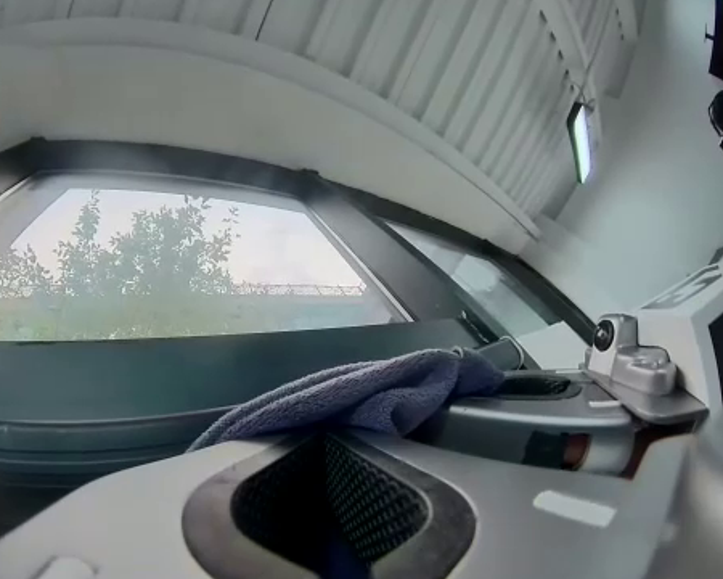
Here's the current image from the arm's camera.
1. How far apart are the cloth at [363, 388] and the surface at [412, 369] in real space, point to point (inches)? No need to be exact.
1 in
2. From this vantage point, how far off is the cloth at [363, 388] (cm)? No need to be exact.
10 cm
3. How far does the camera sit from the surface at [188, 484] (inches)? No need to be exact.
2 in
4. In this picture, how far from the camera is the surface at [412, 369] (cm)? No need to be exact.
11 cm
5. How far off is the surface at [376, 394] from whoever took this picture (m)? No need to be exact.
0.11 m
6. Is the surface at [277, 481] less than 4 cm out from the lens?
no
